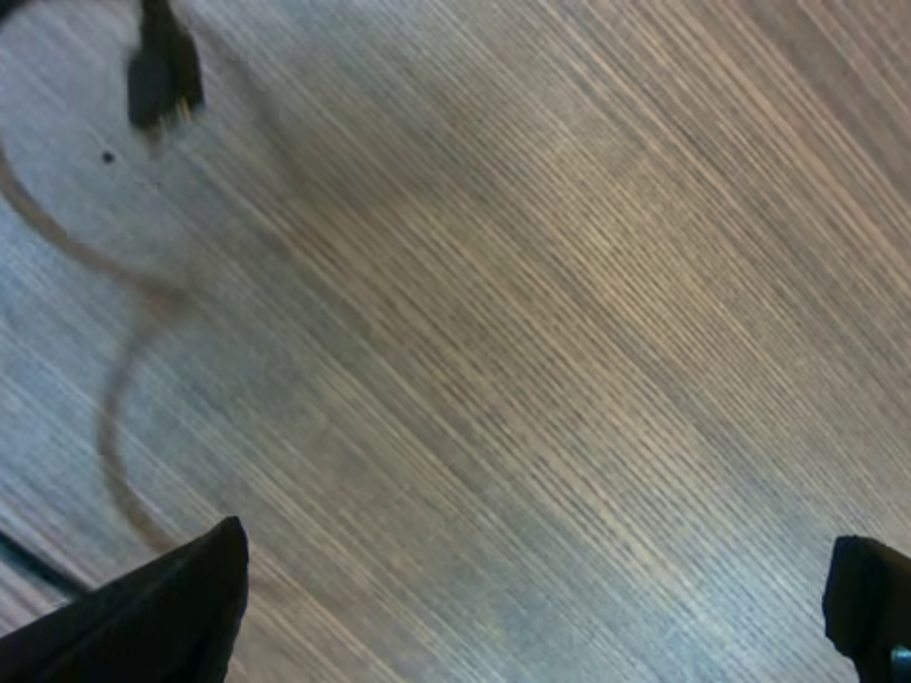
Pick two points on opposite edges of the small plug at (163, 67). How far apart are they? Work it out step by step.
Actual size ≈ 2.1 cm
Edge pixels: (128, 67), (200, 67)
Size in pixels = 200 − 128 = 72 px
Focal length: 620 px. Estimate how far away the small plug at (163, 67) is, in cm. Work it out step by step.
Depth = focal length × actual size / size in pixels = 620 × 2.1 / 72 = 18.1 cm
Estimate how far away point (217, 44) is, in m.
0.183
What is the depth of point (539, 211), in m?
0.194
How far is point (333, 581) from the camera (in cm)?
20.5
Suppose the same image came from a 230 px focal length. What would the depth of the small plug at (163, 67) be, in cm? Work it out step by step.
Depth = focal length × actual size / size in pixels = 230 × 2.1 / 72 = 6.7 cm
